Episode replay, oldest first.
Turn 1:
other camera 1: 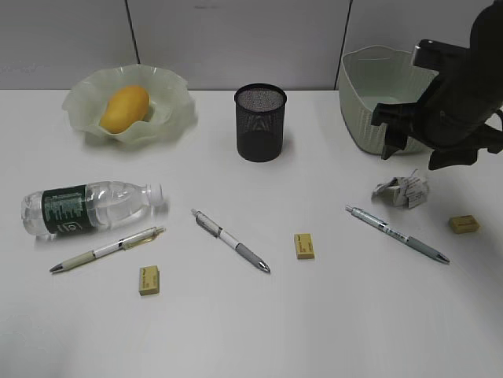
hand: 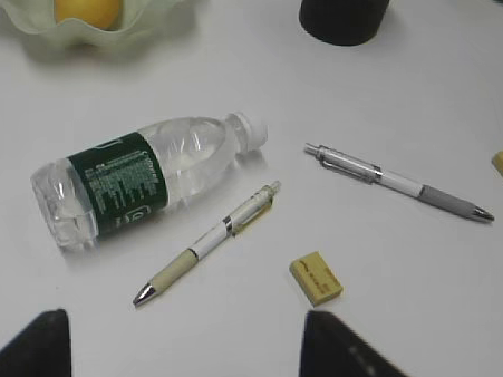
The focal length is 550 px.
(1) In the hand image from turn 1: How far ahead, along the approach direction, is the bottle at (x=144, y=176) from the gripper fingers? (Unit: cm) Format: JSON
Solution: {"answer_cm": 25.1}
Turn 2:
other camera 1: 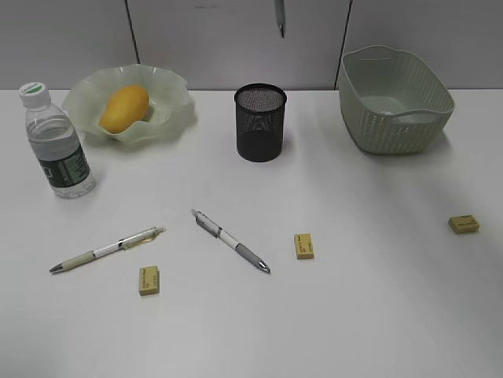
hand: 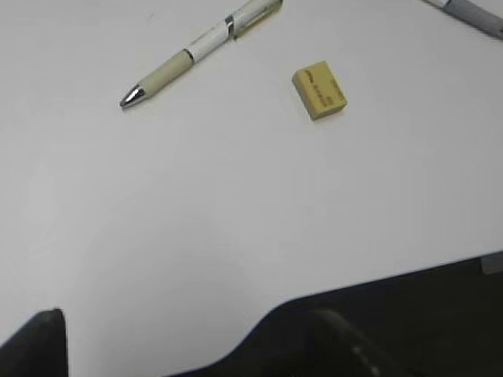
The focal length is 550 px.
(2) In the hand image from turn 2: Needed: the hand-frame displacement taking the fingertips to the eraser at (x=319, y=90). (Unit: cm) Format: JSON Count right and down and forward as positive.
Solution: {"right_cm": 8.7, "down_cm": -1.8, "forward_cm": 24.5}
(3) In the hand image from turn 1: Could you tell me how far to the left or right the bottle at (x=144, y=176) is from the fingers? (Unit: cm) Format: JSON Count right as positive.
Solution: {"right_cm": -2.3}
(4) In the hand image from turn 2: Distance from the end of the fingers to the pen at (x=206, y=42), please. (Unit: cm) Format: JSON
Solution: {"answer_cm": 26.7}
